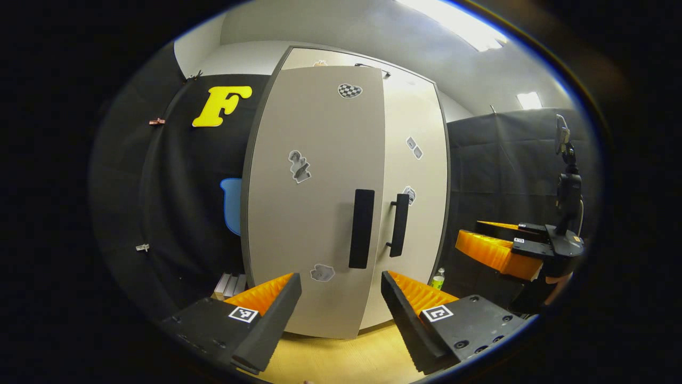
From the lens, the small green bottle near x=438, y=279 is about 67.9 cm away.
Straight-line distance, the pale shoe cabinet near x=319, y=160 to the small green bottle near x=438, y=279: 87.7 cm.
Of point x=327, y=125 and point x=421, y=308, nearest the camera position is point x=421, y=308.
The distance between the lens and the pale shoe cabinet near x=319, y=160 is 32.0 cm.
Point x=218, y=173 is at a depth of 72.2 cm.
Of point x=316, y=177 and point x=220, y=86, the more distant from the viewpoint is point x=220, y=86.
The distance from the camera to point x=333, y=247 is 32.0 cm.
